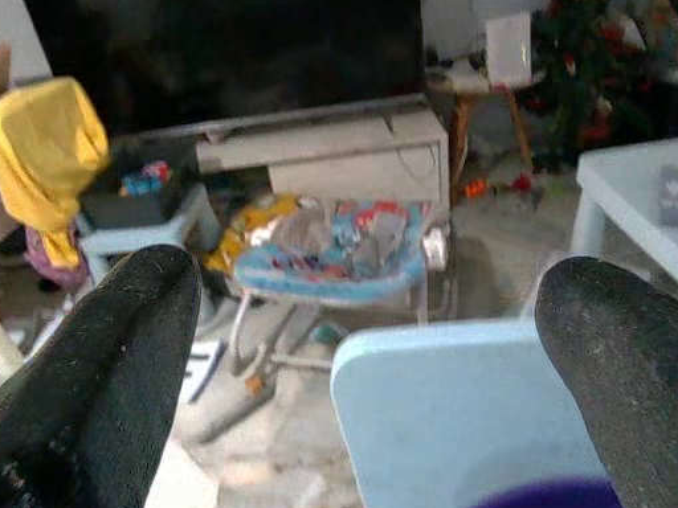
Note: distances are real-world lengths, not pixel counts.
Tell me the distance between the spot at <199, 418> and the spot at <317, 332>. Roughly is fine.
Answer:
1 ft
How much distance lies between the spot at <596, 375> and the spot at <35, 205>, point to point?
(1) 3 ft (2) 4 ft
Answer:
2
The spot at <35, 205>: how much farther than the spot at <36, 360>?
(1) 6 ft (2) 4 ft (3) 3 ft
Answer:
2
distance the spot at <29, 158> and the spot at <269, 349>
Roughly is fine.
Answer:
2 ft
Is the spot at <317, 332> nearer than 2 ft to the camera or not?
(1) Yes (2) No
Answer:
2
